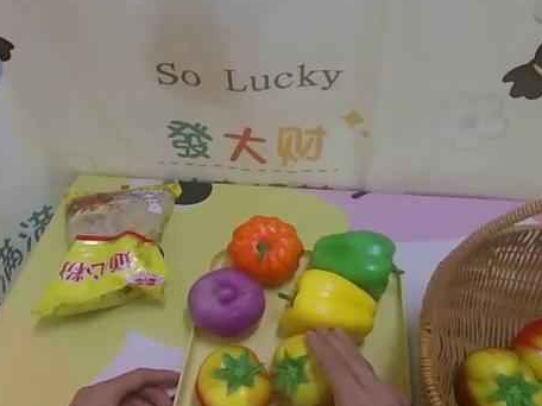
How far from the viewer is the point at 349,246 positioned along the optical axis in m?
0.578

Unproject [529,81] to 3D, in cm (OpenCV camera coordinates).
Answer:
(28.2, -14.8, 58.5)

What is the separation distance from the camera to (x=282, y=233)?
608mm

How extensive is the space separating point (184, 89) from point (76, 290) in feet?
0.892

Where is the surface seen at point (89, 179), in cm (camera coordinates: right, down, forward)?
(-24.6, -3.6, 75.2)

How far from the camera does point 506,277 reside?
562mm

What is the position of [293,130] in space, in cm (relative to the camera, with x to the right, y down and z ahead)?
(2.8, -9.9, 66.8)

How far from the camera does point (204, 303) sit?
555 millimetres

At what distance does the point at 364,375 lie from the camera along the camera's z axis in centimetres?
44.8

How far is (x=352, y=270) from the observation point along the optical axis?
573mm

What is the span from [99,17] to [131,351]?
38.7cm

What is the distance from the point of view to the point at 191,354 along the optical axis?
0.565 metres

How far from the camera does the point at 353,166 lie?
0.707 m

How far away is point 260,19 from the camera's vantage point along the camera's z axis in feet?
1.838

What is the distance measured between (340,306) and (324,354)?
8.5cm
